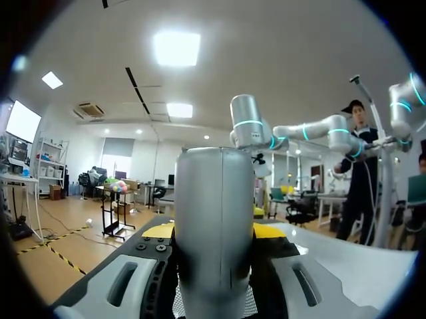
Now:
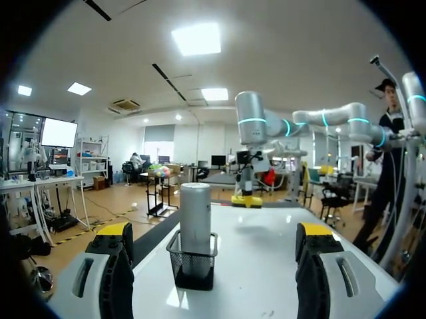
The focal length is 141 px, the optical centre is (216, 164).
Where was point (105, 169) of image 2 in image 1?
[62, 178]
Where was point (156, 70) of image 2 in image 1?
[128, 74]
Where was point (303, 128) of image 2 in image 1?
[284, 142]
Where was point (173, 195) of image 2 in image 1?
[129, 213]
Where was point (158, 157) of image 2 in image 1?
[115, 172]
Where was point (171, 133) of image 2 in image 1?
[130, 148]
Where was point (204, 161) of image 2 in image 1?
[161, 180]
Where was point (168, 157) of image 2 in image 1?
[124, 173]
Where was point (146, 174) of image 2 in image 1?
[102, 188]
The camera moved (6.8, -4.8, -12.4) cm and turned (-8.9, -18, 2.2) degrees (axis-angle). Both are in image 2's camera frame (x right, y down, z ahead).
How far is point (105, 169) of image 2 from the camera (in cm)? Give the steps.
Match in image 1: (62, 178)
Lens distortion: too large to triangulate
Depth ≈ 358.4 cm
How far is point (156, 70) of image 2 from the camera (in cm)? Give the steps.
Match in image 1: (128, 74)
Lens distortion: too large to triangulate
Depth ≈ 194.3 cm
